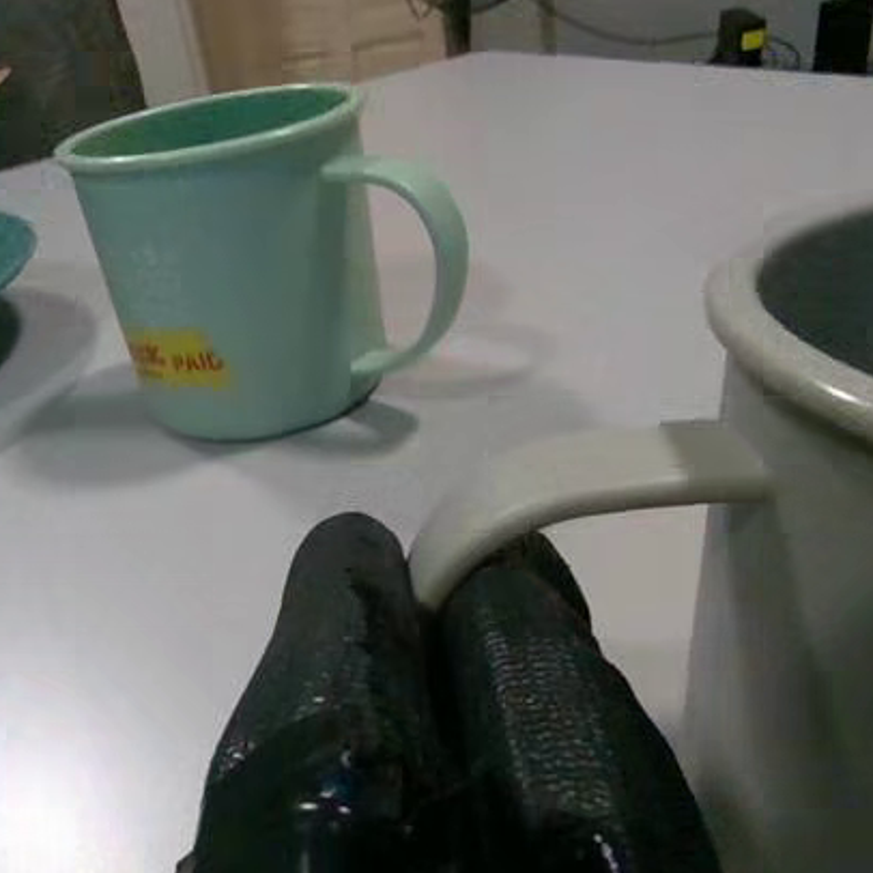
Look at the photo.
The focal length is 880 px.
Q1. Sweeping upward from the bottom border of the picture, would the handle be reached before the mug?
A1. yes

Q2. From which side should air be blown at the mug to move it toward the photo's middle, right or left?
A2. left

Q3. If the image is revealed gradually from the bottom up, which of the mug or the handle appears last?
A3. the mug

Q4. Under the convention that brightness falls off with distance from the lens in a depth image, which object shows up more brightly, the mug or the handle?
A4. the handle

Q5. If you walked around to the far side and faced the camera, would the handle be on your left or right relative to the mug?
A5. left

